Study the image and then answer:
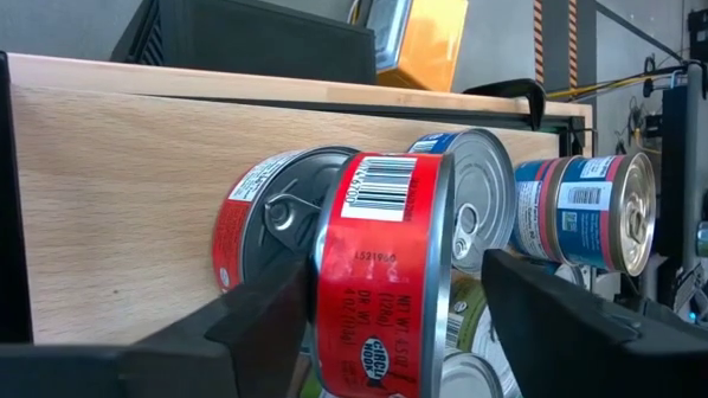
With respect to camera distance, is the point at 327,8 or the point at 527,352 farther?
the point at 327,8

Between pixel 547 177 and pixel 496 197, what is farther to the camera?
pixel 547 177

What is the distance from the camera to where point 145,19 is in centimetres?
60.6

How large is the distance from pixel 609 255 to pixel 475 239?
0.099 m

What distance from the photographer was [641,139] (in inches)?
138.19

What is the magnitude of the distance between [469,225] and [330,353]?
14.5cm

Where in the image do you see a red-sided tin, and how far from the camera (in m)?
(378, 277), 0.094 m

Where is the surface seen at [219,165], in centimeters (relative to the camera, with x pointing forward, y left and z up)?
(15.6, 5.4, 1.4)

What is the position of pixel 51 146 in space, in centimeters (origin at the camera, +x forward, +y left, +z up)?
(12.3, 9.6, 1.7)

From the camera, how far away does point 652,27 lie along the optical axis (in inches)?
144.54

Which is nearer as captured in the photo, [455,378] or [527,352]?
[527,352]

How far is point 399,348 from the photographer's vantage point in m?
0.093

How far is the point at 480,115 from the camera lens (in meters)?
0.523

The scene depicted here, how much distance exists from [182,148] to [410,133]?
0.130 metres

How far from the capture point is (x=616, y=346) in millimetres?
57

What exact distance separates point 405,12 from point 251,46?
2.507ft

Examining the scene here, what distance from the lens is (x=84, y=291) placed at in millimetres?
131

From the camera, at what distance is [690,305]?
1.175 metres
